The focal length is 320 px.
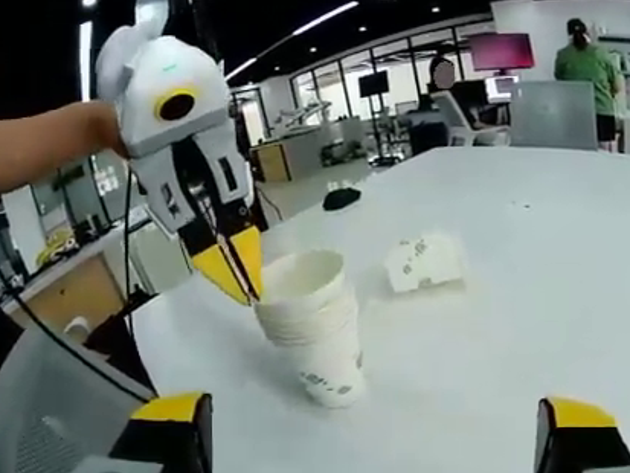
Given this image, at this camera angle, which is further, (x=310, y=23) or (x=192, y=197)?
(x=310, y=23)

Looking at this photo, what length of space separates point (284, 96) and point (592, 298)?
19.936ft

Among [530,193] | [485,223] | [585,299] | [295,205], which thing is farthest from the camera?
[295,205]

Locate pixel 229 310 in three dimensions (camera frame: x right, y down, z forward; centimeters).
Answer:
(-12.8, 10.6, 45.3)

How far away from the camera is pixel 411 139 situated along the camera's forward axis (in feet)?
13.995

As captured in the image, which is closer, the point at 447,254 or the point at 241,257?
the point at 241,257

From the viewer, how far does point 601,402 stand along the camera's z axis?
0.145 meters

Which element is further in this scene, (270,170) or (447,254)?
(270,170)

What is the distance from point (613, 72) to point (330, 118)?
469.5cm

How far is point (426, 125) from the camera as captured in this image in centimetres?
400.7

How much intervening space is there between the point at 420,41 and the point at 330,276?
5994mm

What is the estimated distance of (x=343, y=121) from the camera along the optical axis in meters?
5.263

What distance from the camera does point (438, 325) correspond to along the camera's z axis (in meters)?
0.301

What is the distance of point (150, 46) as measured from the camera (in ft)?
0.516

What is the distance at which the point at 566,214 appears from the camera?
1.386ft

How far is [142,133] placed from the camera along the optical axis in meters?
0.179

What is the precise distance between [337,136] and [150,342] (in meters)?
5.310

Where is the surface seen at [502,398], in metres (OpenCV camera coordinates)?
(0.141, 0.128, 0.195)

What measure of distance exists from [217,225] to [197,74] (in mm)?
107

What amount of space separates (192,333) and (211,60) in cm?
36.6

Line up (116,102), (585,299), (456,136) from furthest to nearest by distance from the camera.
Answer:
(456,136)
(585,299)
(116,102)

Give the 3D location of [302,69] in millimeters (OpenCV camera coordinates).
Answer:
(-348, -3223, 5642)

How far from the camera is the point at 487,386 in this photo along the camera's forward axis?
212 mm
